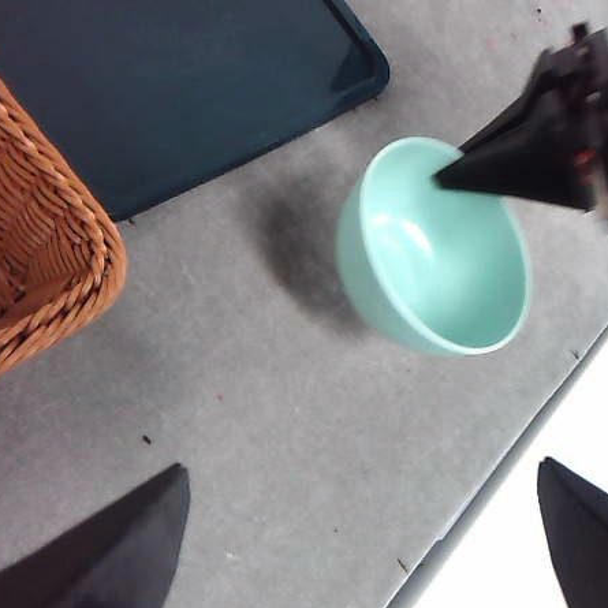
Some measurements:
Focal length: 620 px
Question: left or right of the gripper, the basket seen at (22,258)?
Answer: Left

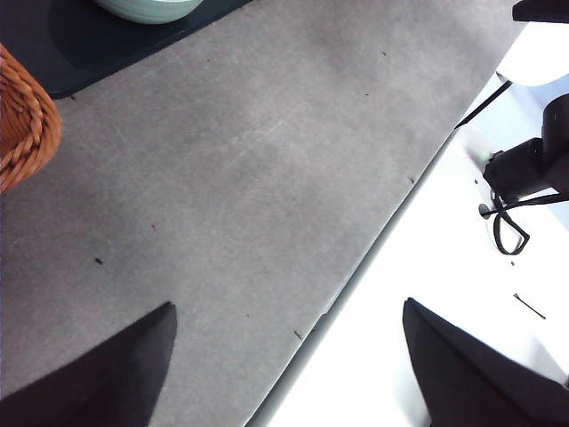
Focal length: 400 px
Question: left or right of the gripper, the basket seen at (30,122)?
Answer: Left

